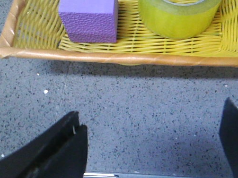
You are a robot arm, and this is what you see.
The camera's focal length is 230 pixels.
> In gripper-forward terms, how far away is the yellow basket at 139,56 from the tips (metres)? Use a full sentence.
Depth-wise, along the approach, the yellow basket at 139,56 lies in front of the fingers by 0.123 metres.
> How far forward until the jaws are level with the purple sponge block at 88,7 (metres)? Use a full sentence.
Counting only the direction the gripper points, the purple sponge block at 88,7 is ahead of the jaw tips by 0.162 metres.
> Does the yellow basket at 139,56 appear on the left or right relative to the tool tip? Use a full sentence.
The side of the gripper that the yellow basket at 139,56 is on is the left.
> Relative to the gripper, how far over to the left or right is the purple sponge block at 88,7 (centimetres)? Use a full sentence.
Taken left-right from the claw, the purple sponge block at 88,7 is located 6.8 centimetres to the left.
